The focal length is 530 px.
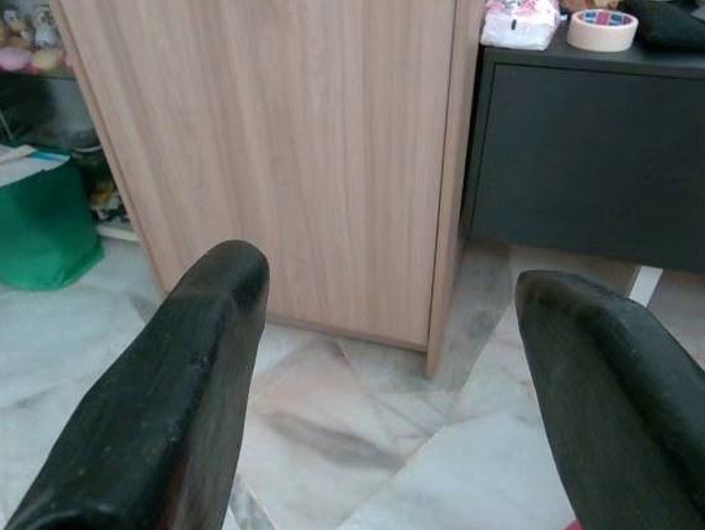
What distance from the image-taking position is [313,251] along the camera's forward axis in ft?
2.872

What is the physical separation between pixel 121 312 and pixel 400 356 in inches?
24.14

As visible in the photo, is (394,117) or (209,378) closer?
(209,378)

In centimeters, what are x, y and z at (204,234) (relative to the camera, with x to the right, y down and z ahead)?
(-26.2, -5.5, 92.9)

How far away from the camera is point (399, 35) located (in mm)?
601

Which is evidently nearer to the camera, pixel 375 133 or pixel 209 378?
pixel 209 378

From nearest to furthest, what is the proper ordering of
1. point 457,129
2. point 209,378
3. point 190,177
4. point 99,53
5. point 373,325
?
1. point 209,378
2. point 457,129
3. point 99,53
4. point 190,177
5. point 373,325

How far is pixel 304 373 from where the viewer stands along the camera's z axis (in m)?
1.011

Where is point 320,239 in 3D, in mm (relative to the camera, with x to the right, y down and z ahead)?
(-53, -42, 853)

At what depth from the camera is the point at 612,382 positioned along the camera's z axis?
0.224 feet

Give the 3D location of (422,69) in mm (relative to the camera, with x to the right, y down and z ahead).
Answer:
(84, -235, 621)

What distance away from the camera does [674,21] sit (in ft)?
2.469

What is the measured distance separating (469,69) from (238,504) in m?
0.730

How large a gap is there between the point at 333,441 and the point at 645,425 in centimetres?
88.9

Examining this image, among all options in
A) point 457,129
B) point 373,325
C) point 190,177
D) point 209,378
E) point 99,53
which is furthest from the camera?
point 373,325

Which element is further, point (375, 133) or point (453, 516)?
point (453, 516)

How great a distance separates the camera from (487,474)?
0.851m

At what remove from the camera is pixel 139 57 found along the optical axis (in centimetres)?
72.9

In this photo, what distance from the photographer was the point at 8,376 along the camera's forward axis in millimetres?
1021

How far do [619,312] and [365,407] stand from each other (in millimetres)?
911

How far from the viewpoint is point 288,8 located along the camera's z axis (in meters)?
0.619

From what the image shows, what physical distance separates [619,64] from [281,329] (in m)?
0.768

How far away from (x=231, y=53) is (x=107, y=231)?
2.626 ft
